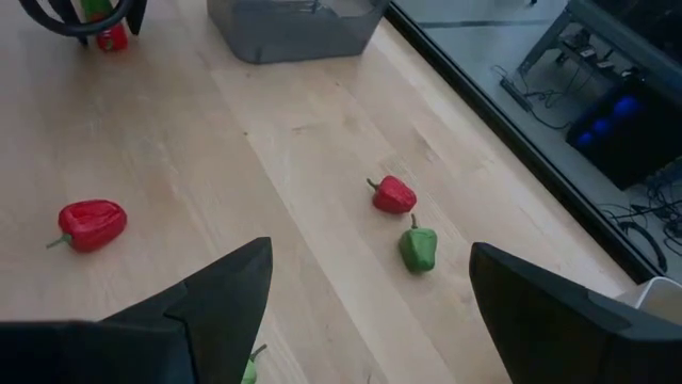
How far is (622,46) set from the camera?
6.436 feet

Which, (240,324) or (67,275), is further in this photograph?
(67,275)

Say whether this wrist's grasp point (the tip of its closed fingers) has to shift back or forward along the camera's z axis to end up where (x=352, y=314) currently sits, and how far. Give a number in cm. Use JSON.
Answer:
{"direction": "forward", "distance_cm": 14.4}

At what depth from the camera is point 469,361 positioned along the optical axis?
25.9 centimetres

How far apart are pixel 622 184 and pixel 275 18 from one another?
2.418m

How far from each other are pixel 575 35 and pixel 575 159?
3.390 ft

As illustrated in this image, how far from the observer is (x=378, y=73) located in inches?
17.39

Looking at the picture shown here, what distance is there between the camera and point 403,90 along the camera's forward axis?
0.437 metres

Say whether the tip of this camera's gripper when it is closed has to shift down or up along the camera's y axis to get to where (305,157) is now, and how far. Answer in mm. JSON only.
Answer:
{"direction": "up", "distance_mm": 53}

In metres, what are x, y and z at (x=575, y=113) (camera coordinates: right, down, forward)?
(1.618, -0.554, 2.375)

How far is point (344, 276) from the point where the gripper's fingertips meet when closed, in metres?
0.167

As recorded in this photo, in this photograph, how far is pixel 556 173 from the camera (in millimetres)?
405

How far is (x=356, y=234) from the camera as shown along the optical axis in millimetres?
295

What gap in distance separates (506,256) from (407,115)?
336 mm

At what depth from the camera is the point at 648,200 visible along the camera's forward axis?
205.2 cm

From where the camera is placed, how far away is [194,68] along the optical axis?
35.0cm

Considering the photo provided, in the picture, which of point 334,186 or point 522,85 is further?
point 522,85

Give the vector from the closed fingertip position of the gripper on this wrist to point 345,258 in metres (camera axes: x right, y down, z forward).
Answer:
(-0.008, 0.034, 0.169)

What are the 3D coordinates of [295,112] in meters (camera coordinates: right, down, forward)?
(-0.049, -0.083, 0.357)

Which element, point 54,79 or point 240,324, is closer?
point 240,324

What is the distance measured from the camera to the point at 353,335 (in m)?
0.245

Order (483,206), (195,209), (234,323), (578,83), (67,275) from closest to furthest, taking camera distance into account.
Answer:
(234,323)
(67,275)
(195,209)
(483,206)
(578,83)

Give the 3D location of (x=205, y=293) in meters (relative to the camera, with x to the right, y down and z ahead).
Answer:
(-0.027, 0.020, 0.068)

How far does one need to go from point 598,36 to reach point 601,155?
711 millimetres

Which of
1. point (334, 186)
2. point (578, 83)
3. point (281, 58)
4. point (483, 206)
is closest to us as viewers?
point (334, 186)

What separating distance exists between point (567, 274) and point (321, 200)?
25.6 centimetres

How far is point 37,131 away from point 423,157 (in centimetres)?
34.2
